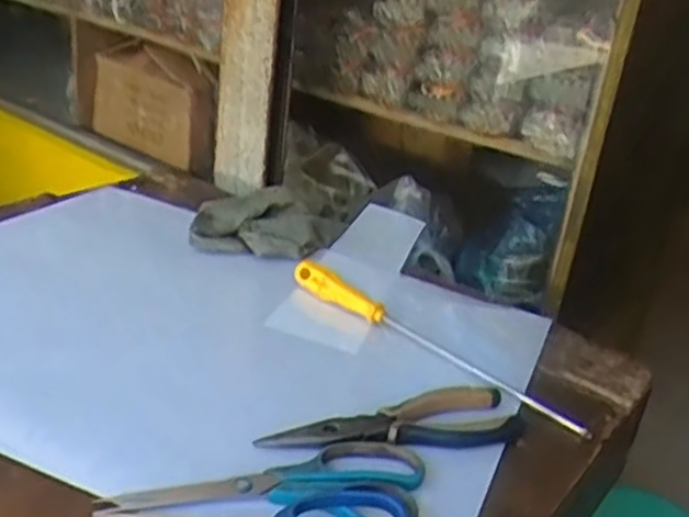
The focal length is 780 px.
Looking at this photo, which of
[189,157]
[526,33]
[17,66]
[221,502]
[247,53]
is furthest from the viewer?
[17,66]

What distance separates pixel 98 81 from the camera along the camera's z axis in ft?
5.046

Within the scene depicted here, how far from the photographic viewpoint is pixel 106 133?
1.559 metres

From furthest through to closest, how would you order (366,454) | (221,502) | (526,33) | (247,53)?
(247,53) → (526,33) → (366,454) → (221,502)

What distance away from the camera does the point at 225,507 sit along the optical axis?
46.8 cm

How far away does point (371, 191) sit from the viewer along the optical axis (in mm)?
1215

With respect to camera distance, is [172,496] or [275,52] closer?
[172,496]

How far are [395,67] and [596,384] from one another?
0.546 metres

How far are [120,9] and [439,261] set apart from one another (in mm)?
742

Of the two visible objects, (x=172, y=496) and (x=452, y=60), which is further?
(x=452, y=60)

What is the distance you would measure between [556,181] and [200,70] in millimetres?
670

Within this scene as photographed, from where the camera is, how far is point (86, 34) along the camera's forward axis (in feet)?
4.966

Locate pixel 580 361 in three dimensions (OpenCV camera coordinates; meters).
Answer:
(0.211, 0.092, 0.700)

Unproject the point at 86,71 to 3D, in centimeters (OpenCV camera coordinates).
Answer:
(-51.2, -37.0, 154.5)

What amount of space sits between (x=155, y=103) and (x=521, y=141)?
2.554ft

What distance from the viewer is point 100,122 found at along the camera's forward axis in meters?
1.565

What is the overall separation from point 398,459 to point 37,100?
1530 mm

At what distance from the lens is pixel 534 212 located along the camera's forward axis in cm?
107.3

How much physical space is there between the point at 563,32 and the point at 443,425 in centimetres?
54.2

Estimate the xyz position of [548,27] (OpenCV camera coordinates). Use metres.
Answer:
(0.237, -0.268, 0.914)

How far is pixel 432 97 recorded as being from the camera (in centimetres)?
102.4

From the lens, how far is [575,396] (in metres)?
0.634

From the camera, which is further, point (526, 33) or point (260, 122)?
point (260, 122)
